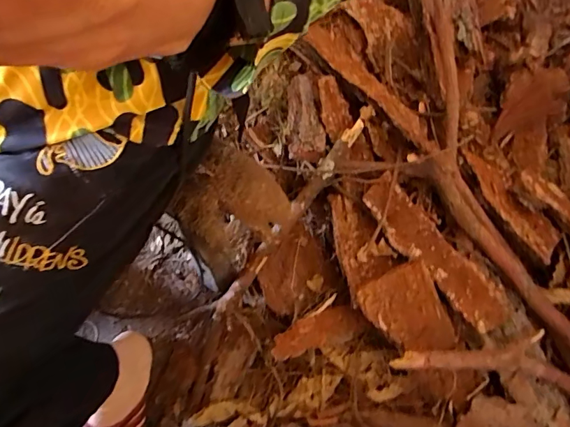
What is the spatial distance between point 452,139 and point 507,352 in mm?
296

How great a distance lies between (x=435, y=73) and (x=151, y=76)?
19.85 inches

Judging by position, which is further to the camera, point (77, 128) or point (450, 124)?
point (450, 124)

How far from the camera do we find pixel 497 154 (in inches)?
27.21

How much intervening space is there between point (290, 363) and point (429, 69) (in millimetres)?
498

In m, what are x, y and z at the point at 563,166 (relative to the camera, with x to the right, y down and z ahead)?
(0.456, -0.077, 0.703)

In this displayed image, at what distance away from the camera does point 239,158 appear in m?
0.45

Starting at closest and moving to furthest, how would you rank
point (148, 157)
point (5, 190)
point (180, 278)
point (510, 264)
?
point (5, 190)
point (148, 157)
point (510, 264)
point (180, 278)

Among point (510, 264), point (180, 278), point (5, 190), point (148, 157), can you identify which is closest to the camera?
point (5, 190)

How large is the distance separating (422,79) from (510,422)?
0.50 meters

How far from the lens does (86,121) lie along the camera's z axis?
0.28 meters

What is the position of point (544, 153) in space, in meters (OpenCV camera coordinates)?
(0.432, -0.100, 0.715)

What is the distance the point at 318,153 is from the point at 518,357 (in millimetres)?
374

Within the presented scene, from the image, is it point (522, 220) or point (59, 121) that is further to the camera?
point (522, 220)

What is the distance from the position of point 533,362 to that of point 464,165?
11.11 inches

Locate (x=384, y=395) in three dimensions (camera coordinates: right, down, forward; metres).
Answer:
(0.149, 0.274, 0.643)

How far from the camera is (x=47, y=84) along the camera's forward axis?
26.3 centimetres

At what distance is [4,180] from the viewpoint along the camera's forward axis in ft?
0.90

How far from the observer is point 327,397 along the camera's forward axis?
0.65 meters

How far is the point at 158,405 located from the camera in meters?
0.65

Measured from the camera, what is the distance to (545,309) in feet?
1.98

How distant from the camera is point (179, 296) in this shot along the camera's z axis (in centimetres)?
69.1

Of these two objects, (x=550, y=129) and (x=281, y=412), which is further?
(x=550, y=129)
